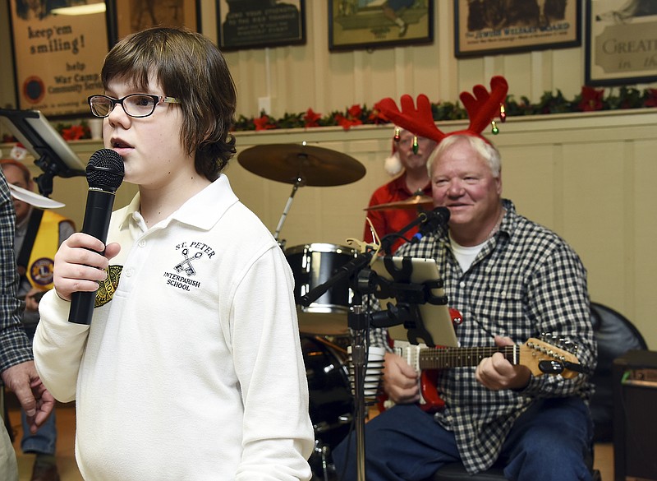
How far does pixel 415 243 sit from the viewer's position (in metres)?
2.87

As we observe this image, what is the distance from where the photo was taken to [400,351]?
8.71ft

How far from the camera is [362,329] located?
2.08 m

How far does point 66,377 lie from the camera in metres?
1.17

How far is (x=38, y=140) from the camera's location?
9.00 feet

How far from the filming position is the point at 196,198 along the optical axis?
3.83ft

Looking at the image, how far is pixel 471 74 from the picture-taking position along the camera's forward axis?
4.49 metres

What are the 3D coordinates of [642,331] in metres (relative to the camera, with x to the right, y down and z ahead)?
(1.76, 0.51, 4.04)

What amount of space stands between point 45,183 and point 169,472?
1.96 metres

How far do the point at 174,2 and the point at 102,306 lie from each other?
14.6 feet

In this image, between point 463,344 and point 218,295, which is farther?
point 463,344

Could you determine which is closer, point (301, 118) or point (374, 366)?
point (374, 366)

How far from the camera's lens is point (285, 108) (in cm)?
498

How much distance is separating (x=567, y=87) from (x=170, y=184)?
3613mm

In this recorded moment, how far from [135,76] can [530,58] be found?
12.1ft

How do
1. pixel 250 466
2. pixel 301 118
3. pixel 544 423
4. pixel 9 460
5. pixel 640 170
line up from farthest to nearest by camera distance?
1. pixel 301 118
2. pixel 640 170
3. pixel 544 423
4. pixel 9 460
5. pixel 250 466

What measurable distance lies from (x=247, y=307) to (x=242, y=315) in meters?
0.01

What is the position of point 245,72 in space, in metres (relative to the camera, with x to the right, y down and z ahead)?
(-0.58, -1.18, 5.06)

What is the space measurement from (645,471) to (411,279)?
1.28 metres

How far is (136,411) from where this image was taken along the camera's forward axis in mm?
1082

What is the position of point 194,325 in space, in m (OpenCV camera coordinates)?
(-0.20, 0.13, 1.09)

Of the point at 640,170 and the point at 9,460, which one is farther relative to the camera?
the point at 640,170

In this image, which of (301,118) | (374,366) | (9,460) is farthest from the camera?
(301,118)
